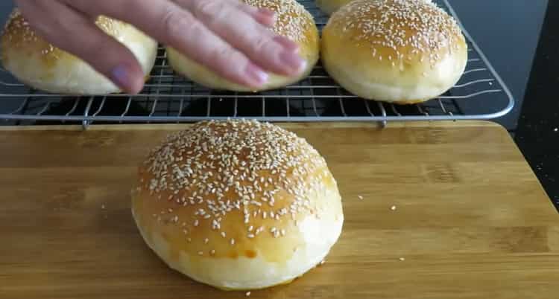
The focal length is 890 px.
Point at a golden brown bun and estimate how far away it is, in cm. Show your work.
Position in the image: (238, 204)
Opposite edges: (133, 192), (342, 217)
Apparent size = √((342 - 133)² + (217 - 192)²) = 210 px
Actual size ≈ 10.8 cm
Depth = focal length · actual size / apparent size = 890 · 10.8 / 210 = 45.8 cm
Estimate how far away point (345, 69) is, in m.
0.600
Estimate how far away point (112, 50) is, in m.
0.352
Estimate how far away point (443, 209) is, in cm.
50.3
